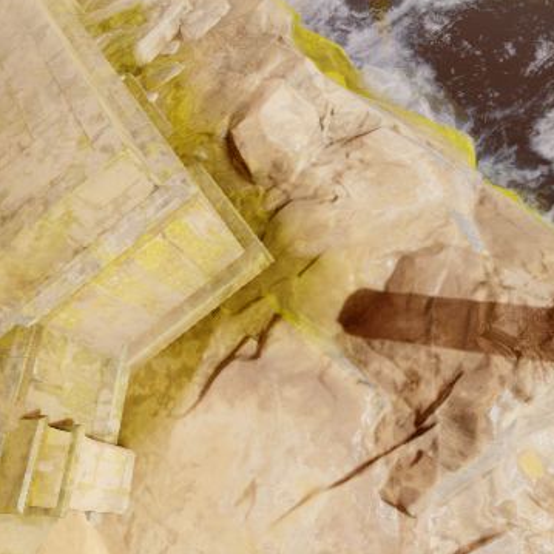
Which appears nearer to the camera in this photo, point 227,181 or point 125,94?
point 125,94

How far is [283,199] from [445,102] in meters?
3.35

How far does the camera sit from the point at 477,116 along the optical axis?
700cm

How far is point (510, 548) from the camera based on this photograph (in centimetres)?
313

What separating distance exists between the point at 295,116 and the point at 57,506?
3.83 meters

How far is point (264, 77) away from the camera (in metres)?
5.22

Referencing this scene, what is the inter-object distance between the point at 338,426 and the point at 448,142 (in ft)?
10.8

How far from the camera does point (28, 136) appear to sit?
3831mm

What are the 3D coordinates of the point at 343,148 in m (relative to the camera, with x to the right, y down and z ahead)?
(0.63, -1.21, 4.83)

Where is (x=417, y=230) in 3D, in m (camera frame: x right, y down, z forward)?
(1.16, -0.37, 4.16)

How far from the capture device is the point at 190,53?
20.3 ft

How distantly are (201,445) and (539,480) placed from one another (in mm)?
2426

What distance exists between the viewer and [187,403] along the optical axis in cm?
401

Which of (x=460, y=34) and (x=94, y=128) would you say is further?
(x=460, y=34)

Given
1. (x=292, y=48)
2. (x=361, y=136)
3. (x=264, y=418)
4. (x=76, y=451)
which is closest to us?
(x=76, y=451)

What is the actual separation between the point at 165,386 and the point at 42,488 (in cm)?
128

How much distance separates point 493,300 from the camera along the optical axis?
3627 millimetres

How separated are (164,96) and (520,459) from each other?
205 inches

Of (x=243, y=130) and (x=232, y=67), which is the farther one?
(x=232, y=67)

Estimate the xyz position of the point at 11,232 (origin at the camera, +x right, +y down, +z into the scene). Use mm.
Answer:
(-1795, -294, 3335)

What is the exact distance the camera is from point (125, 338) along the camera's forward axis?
13.9 feet

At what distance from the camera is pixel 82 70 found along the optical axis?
4.25 meters

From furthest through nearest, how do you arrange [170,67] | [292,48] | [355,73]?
[355,73] → [170,67] → [292,48]
